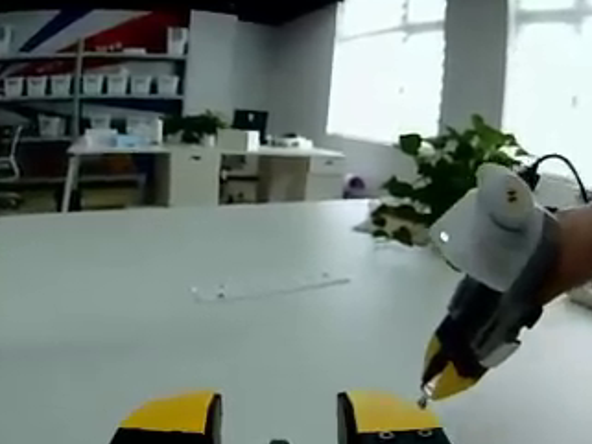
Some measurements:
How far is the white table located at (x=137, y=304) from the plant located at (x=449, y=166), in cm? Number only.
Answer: 85.3
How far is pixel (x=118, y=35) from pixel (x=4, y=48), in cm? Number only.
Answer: 195.6
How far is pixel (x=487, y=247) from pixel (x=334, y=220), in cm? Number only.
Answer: 97.2
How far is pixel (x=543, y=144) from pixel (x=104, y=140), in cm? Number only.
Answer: 367.5
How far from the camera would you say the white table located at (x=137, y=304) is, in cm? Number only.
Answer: 57.0
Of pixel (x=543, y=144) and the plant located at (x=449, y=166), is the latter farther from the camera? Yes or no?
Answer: no
